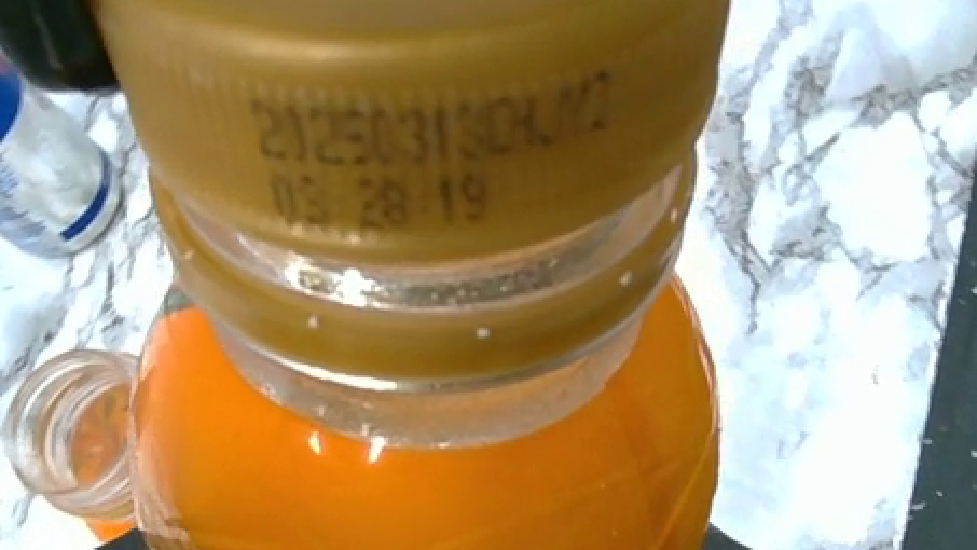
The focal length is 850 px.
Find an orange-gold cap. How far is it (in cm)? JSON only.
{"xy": [387, 59], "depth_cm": 3.9}
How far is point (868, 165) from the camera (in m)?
0.303
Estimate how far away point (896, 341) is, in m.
0.283
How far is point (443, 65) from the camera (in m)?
0.039
